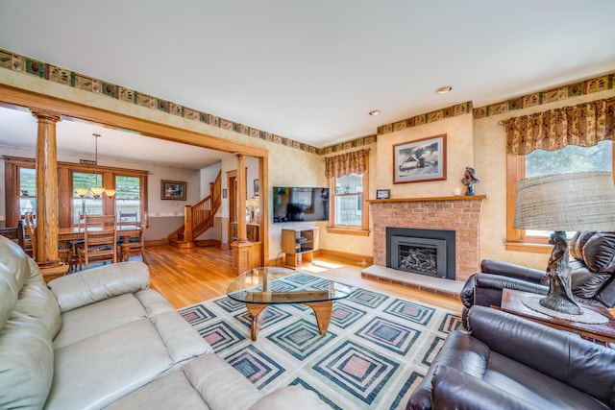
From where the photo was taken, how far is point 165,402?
2.71 ft

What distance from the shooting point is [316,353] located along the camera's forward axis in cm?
183

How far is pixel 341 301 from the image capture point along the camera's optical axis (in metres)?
2.81

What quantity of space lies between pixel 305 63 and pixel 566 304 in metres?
2.68

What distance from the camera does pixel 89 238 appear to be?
3.38m

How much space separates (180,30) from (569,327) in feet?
10.6

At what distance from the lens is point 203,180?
25.1 feet

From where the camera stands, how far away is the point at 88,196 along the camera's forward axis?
5660 mm

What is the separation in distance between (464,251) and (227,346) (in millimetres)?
3216

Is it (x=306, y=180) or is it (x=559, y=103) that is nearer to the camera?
(x=559, y=103)

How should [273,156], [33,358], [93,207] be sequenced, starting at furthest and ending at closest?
[93,207]
[273,156]
[33,358]

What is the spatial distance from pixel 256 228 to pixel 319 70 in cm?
328

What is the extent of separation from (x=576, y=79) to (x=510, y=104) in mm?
581

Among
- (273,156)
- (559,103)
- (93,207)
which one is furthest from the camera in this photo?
(93,207)

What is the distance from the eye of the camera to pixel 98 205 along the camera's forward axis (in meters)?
6.05

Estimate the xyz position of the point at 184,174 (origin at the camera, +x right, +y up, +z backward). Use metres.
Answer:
(-4.07, 1.01, -7.52)

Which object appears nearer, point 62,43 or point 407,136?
point 62,43

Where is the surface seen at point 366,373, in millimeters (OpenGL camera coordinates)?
(422, -1200, -1626)

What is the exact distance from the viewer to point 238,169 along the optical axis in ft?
13.0

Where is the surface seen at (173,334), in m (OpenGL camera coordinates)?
(-0.74, -0.72, -1.26)

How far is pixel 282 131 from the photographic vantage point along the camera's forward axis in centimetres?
424

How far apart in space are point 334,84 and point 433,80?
3.68 feet

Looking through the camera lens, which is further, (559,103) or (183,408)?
(559,103)
